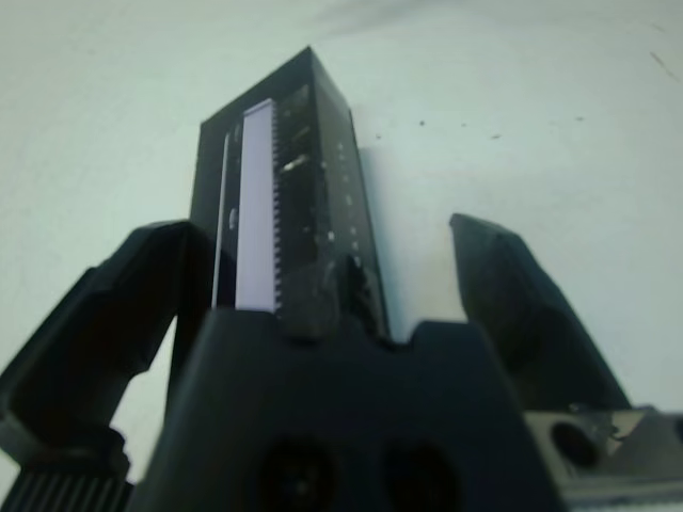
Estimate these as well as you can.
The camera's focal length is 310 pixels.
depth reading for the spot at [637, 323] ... 3.6 in.
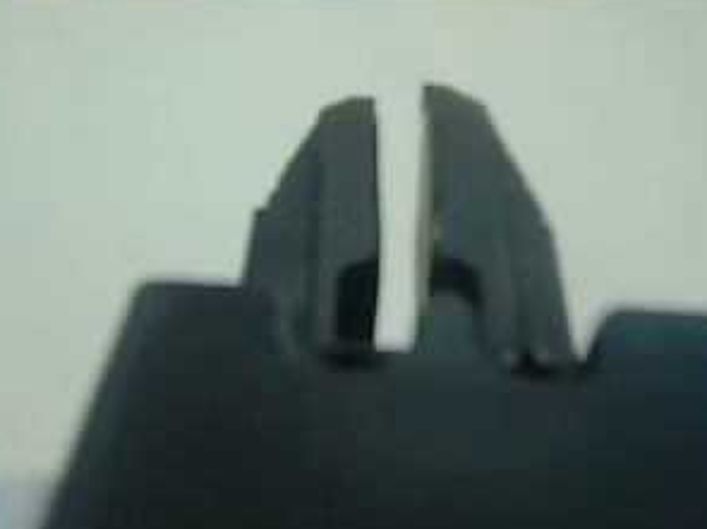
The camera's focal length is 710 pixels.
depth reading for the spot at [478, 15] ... 24.1 in.
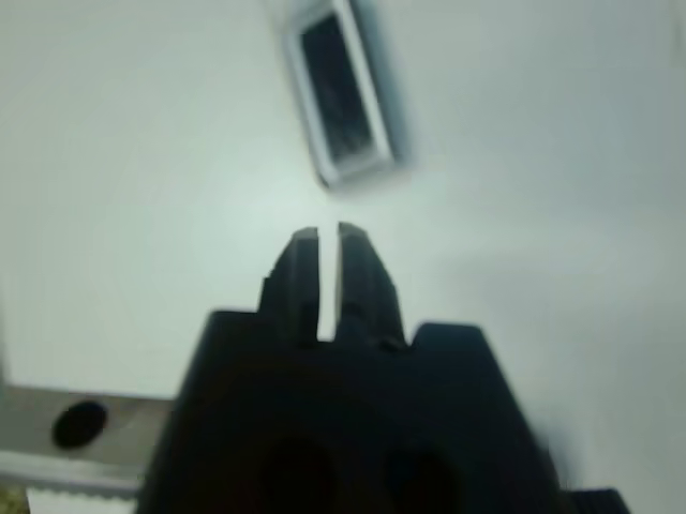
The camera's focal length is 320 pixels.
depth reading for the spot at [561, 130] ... 6.4 in.
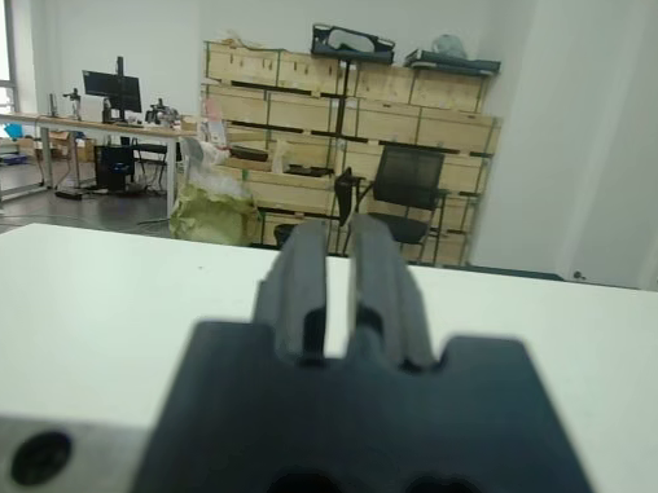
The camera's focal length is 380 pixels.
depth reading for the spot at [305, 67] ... 113.3 in.
